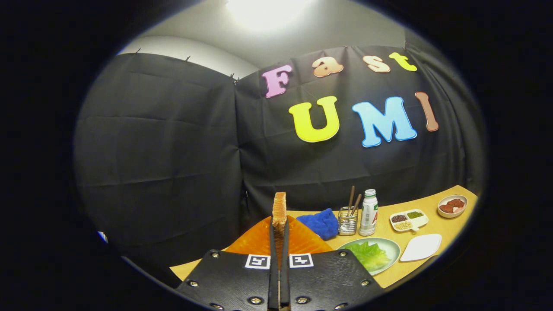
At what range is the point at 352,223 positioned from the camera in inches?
16.86

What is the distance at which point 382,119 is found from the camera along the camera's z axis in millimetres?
599

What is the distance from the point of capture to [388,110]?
572 millimetres

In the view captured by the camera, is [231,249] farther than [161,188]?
No

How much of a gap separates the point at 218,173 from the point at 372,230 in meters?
0.899

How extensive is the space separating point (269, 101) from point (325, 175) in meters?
0.710

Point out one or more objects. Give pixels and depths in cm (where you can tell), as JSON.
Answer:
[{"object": "small bowl", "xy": [452, 205]}, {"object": "empty white tray", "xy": [421, 247]}, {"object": "blue cloth", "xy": [320, 222], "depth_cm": 47.0}, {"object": "white bottle", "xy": [368, 212], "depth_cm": 36.2}, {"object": "orange toaster", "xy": [259, 242]}, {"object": "round plate", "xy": [391, 247]}]

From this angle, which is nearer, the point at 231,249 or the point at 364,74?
the point at 231,249

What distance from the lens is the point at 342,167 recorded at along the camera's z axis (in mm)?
728

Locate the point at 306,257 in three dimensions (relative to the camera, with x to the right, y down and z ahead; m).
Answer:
(0.015, 0.064, 0.062)

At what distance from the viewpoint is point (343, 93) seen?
0.707 m

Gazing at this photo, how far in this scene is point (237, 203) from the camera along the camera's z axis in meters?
0.947

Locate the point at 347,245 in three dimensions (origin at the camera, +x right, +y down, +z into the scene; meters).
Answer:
(0.203, 0.293, 0.317)

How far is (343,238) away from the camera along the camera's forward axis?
0.403 metres

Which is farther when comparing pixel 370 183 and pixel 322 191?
pixel 322 191

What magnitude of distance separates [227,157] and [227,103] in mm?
513

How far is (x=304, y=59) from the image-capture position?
0.814m

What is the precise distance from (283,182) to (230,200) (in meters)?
0.394
